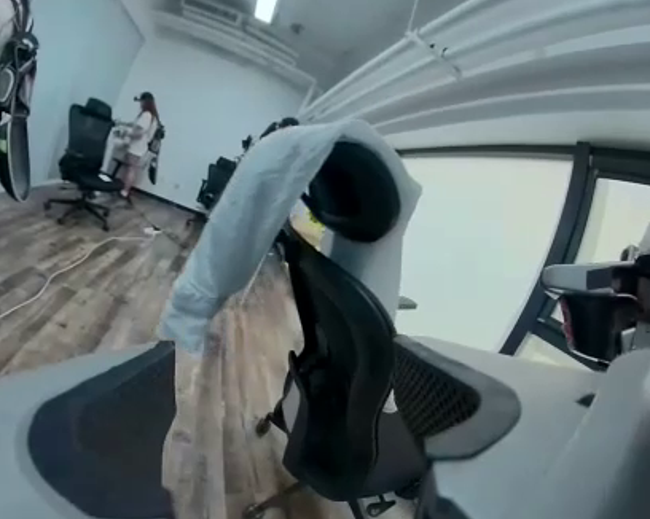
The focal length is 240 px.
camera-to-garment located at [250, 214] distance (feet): 0.8
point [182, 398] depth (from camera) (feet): 2.8
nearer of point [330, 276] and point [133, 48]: point [330, 276]
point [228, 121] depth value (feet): 10.5
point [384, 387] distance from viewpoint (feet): 0.9
